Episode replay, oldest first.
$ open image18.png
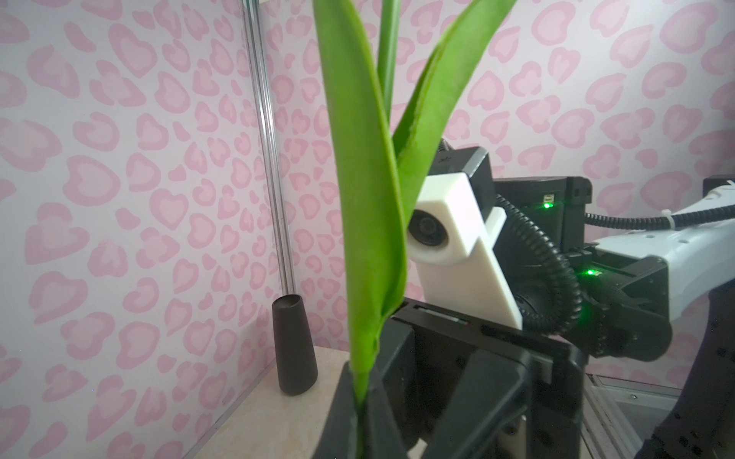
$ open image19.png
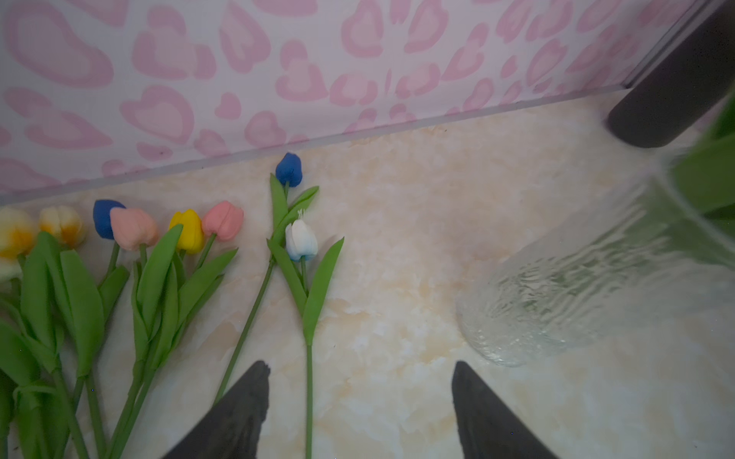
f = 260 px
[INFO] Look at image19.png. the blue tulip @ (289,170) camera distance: 0.323 meters
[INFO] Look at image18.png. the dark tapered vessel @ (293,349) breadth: 0.088 meters
